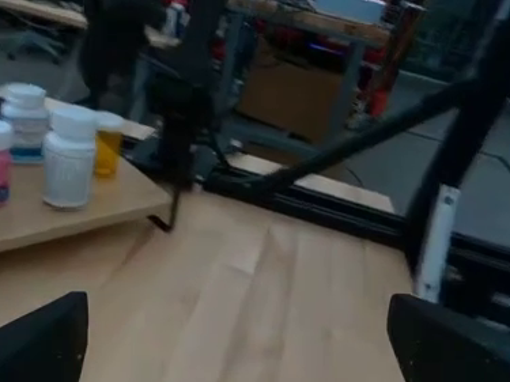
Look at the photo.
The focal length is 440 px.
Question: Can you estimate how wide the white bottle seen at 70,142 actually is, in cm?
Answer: 4.7

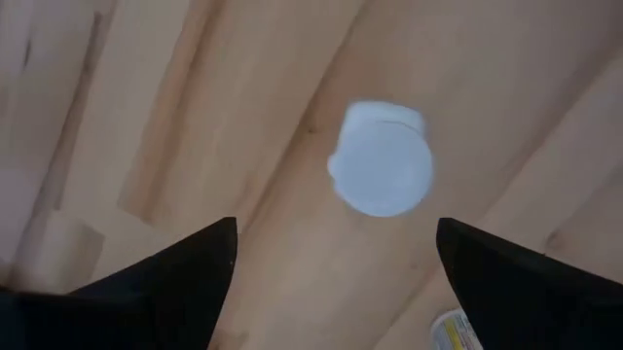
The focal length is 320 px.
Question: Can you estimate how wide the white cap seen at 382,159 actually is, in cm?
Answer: 3.9

